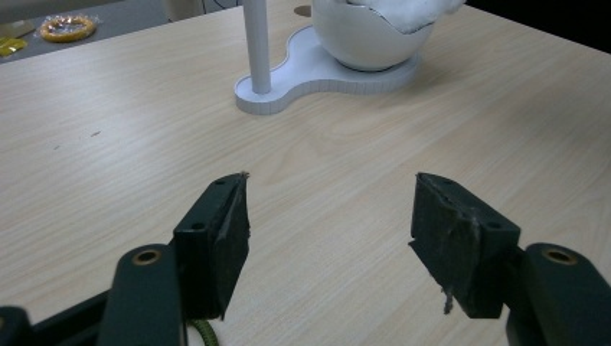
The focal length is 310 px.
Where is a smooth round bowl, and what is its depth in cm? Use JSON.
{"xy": [359, 38], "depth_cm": 30.8}
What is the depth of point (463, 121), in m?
0.325
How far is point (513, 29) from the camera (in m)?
0.492
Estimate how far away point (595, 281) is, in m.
0.058
